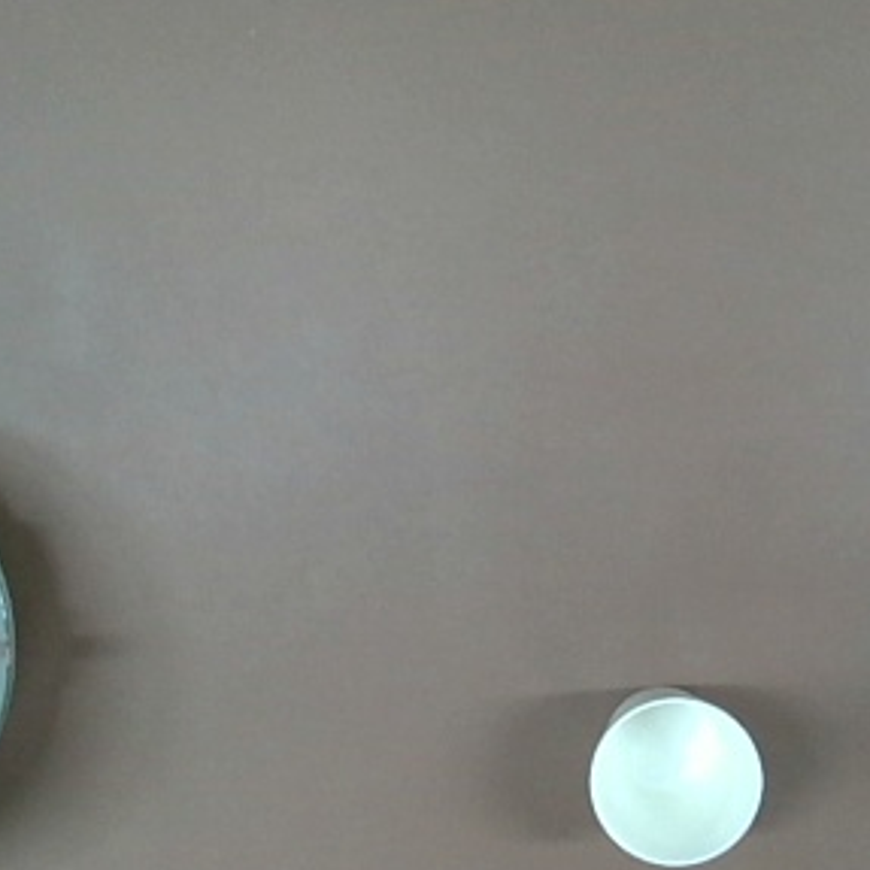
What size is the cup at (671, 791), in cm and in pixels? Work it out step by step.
Actual size: about 8.0 cm
Edges: (637, 860), (716, 703)
Size in the image = sqrt((716 - 637)^2 + (860 - 703)^2) = 176 px
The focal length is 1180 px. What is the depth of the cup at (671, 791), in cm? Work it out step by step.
Distance = focal length * actual size / size in the image = 1180 * 8.0 / 176 = 53.6 cm
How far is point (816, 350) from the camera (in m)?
0.589
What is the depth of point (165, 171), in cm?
58.9
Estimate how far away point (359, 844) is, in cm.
61.8
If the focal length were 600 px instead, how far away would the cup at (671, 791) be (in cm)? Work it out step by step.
Distance = focal length * actual size / size in the image = 600 * 8.0 / 176 = 27.3 cm
